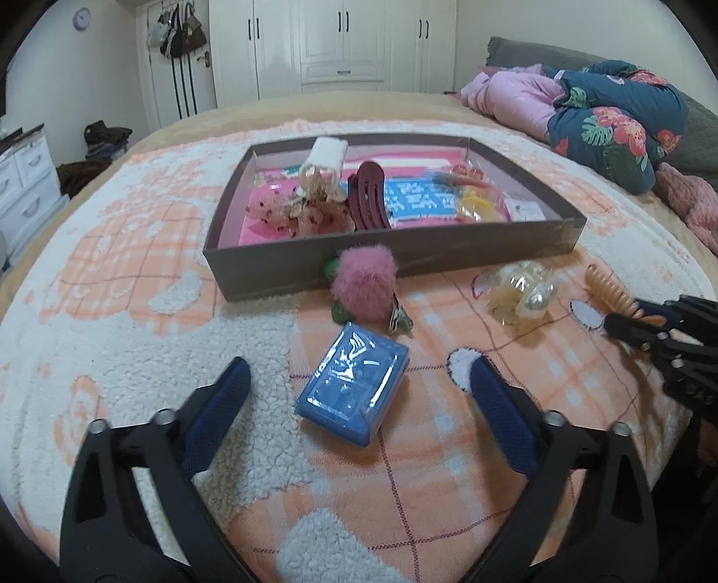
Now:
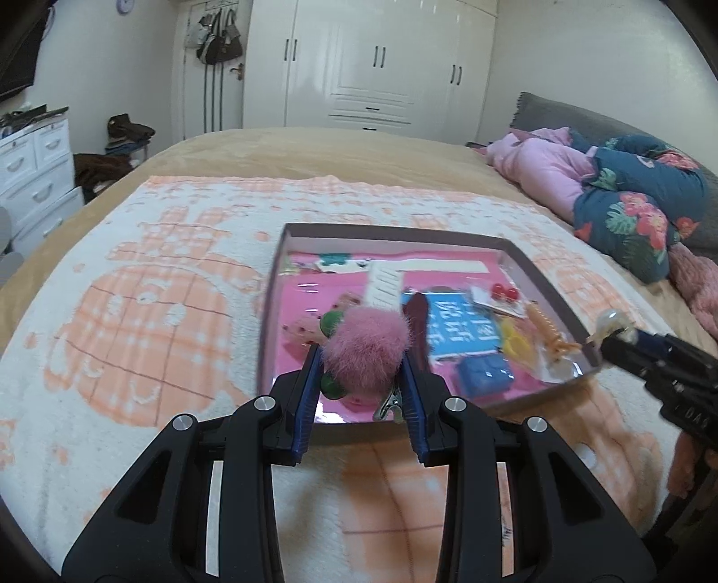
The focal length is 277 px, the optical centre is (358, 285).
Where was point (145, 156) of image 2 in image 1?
[125, 152]
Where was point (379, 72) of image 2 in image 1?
[346, 36]
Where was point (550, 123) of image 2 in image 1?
[522, 62]
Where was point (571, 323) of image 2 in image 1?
[542, 193]
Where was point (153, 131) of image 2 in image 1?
[130, 130]
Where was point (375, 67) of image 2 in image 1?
[341, 32]
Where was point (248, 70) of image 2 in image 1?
[215, 56]
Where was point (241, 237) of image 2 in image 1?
[215, 171]
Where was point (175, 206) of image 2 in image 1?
[156, 168]
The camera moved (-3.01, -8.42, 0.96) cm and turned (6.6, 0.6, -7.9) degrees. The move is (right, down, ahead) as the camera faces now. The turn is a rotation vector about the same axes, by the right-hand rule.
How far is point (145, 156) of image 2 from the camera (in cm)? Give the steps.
Match in image 1: (125, 152)
Lens distortion: too large to triangulate
Depth by eye ≈ 153.2 cm
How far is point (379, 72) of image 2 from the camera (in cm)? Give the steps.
Match in image 1: (346, 36)
Lens distortion: too large to triangulate
Depth by eye ≈ 198.0 cm
